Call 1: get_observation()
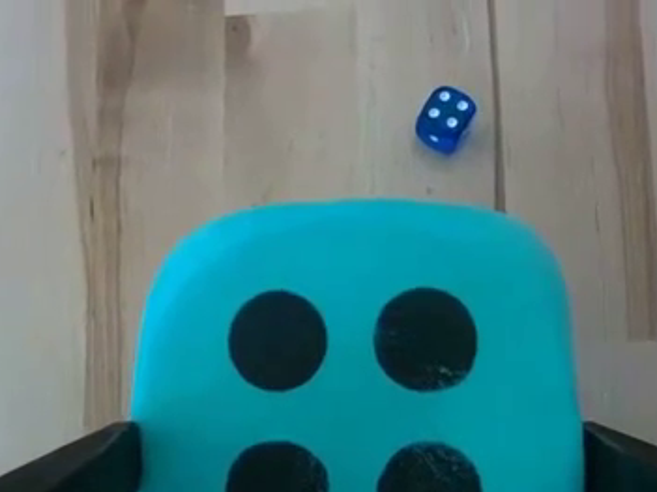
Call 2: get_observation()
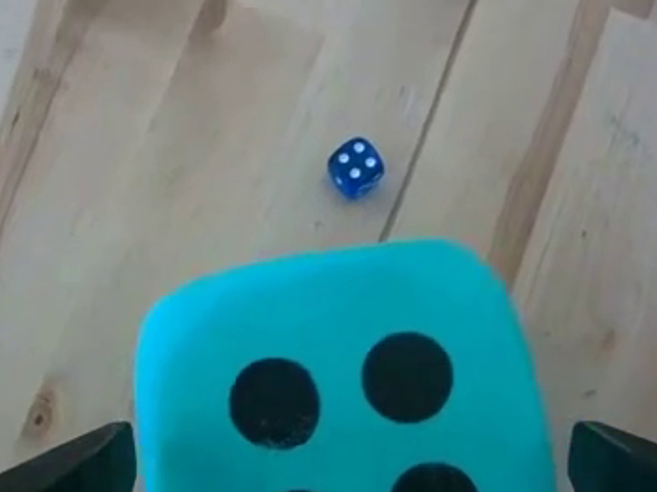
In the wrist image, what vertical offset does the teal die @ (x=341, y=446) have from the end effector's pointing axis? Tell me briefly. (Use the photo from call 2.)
2 mm down.
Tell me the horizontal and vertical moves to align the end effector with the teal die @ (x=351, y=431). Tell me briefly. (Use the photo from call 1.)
2 mm to the left and 7 mm up, roughly.
